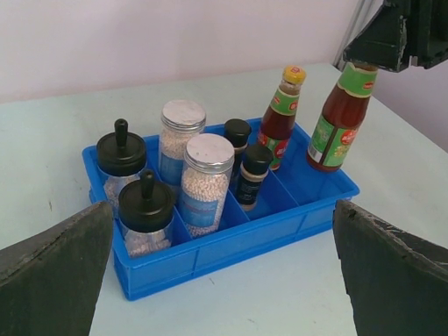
1. For the next grasp on the blue tray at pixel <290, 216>, shift left or shift right?
(A) right
(B) left
(A) right
2. For the next grasp on the red-green-labelled bottle at pixel <344, 108>, shift left or shift right?
(A) left
(B) right
(B) right
3. What's the range from the camera to the red-green-labelled bottle at pixel <344, 108>?
(A) 145.1 centimeters
(B) 44.8 centimeters
(C) 80.7 centimeters
(D) 24.9 centimeters
(B) 44.8 centimeters
